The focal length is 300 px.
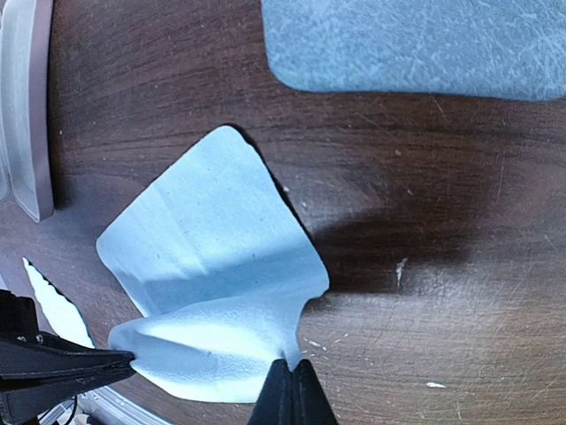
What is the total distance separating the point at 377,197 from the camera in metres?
0.093

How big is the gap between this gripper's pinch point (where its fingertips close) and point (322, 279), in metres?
0.036

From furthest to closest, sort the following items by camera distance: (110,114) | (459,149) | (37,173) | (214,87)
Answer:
(37,173), (110,114), (214,87), (459,149)

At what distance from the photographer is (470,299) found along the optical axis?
0.302 ft

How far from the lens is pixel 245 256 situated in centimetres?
12.0

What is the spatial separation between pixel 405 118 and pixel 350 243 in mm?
46

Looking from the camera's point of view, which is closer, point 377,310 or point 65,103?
point 377,310

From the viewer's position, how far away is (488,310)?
0.297 feet

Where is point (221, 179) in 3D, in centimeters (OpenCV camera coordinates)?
(-2.5, -1.2, 11.1)

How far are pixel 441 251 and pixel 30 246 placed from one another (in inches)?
14.21

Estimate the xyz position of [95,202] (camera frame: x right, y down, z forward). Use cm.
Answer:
(-11.3, -0.5, 15.1)

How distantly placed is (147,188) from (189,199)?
0.026 meters

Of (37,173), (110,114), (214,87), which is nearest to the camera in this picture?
(214,87)

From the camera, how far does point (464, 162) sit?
0.256 feet

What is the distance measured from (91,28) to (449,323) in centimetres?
20.9

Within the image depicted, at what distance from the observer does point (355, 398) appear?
0.133 m

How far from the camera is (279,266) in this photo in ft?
0.379

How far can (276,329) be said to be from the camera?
0.095 m

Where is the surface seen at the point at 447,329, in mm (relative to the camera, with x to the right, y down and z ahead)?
(63, 47, 100)

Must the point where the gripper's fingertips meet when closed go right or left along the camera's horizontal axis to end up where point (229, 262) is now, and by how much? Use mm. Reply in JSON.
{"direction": "left", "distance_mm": 26}

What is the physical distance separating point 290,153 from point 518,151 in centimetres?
7.3

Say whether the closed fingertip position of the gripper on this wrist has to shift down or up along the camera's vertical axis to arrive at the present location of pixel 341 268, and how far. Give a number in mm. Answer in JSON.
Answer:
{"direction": "up", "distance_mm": 33}

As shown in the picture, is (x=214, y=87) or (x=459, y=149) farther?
(x=214, y=87)

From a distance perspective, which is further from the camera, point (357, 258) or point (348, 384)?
point (348, 384)

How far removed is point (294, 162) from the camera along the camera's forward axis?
3.88 inches

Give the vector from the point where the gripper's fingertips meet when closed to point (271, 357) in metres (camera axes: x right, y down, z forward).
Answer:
(-0.007, -0.004, 0.004)

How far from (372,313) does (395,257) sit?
0.027 metres
